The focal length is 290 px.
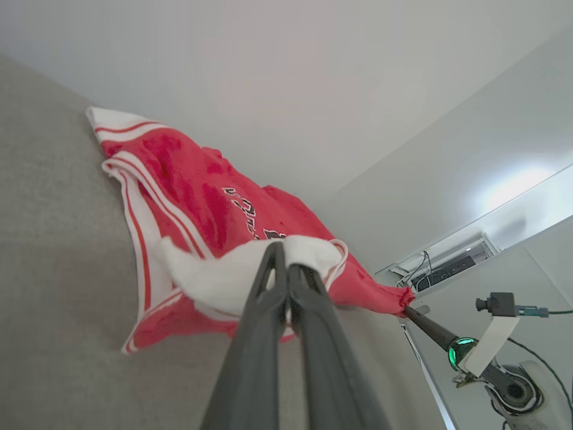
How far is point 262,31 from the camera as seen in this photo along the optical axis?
0.412 metres

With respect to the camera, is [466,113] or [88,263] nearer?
[88,263]

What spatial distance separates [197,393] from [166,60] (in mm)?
414

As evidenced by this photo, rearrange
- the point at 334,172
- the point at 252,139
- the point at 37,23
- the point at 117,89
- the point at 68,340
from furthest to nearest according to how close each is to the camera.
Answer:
1. the point at 334,172
2. the point at 252,139
3. the point at 117,89
4. the point at 37,23
5. the point at 68,340

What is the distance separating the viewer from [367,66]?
50.2 centimetres

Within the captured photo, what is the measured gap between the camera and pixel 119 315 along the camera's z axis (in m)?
0.184

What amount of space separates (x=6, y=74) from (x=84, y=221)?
0.504 feet

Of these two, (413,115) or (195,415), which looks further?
(413,115)

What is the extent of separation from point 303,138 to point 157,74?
0.288 meters

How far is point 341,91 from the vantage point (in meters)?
0.529

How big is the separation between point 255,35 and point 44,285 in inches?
15.83

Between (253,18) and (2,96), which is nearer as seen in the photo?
(2,96)

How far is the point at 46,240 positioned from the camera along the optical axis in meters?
0.177

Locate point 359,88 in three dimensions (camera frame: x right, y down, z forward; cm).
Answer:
(13.4, -23.5, 53.5)

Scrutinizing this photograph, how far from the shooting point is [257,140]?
56.2 cm

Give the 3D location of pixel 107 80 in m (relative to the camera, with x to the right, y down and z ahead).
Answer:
(-0.253, -0.189, 0.401)

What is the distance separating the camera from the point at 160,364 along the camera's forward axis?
7.29 inches

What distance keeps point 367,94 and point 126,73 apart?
0.411m

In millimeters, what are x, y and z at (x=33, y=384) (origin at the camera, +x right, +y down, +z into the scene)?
(-121, 82, 137)

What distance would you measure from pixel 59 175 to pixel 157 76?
10.72 inches

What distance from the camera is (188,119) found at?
0.485 meters

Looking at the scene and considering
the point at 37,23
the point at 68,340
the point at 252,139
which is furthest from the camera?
the point at 252,139

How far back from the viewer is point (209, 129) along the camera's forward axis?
1.680 feet
